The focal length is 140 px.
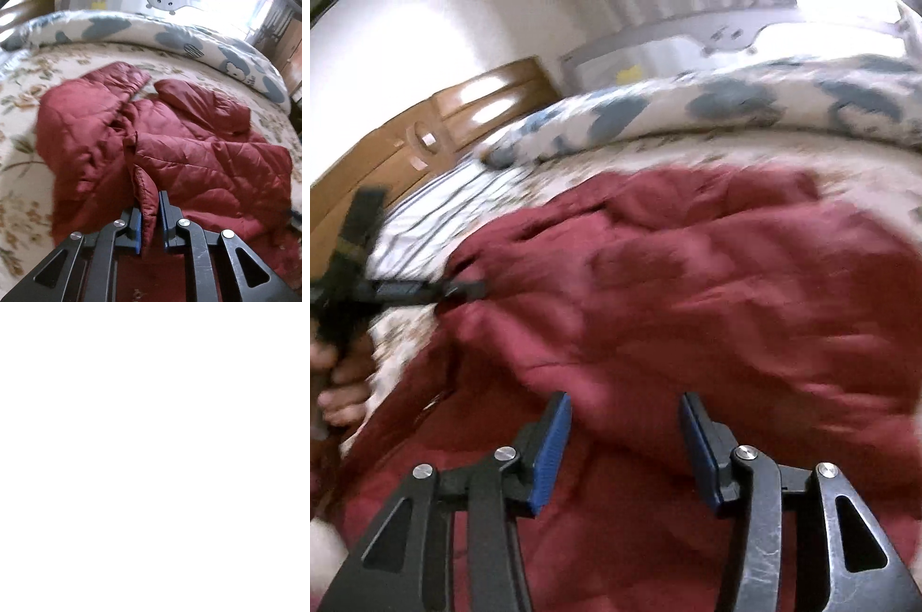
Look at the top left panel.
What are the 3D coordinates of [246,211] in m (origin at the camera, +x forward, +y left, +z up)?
(0.168, -0.145, -0.089)

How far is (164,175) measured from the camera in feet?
0.453

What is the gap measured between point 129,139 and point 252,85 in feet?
2.442

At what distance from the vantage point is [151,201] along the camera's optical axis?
0.101m

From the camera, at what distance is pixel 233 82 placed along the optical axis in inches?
20.19

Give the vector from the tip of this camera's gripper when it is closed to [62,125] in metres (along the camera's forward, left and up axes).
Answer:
(0.015, 0.102, 0.073)

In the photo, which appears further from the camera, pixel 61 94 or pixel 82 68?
pixel 82 68

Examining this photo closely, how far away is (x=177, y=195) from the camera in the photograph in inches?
5.62

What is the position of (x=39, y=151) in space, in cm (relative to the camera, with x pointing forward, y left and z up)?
(14.5, 14.5, 0.2)

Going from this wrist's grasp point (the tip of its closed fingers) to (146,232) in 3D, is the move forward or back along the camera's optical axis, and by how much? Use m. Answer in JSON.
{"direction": "back", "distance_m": 0.043}

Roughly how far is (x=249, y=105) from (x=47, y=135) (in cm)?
59.9

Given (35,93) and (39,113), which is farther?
(35,93)

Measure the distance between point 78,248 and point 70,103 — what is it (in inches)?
6.84

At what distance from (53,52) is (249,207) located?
665 millimetres

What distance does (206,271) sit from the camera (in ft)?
0.131

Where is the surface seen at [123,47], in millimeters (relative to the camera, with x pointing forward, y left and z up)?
(418, 97, 378)

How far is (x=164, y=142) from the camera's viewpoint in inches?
5.78

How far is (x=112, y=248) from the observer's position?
5.6 centimetres

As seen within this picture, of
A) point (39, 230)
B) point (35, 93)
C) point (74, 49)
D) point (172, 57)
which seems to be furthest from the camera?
point (172, 57)

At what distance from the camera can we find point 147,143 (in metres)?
0.137

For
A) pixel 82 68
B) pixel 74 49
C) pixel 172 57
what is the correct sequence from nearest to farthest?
pixel 82 68, pixel 74 49, pixel 172 57

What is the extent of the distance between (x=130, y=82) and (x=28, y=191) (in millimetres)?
262

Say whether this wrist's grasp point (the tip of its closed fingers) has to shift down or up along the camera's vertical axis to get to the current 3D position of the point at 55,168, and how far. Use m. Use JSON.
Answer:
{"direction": "up", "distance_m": 0.023}

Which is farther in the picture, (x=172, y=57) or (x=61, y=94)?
(x=172, y=57)

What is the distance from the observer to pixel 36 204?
13.0cm

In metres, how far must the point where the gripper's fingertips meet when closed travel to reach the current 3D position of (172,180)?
0.029

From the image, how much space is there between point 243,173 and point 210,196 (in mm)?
78
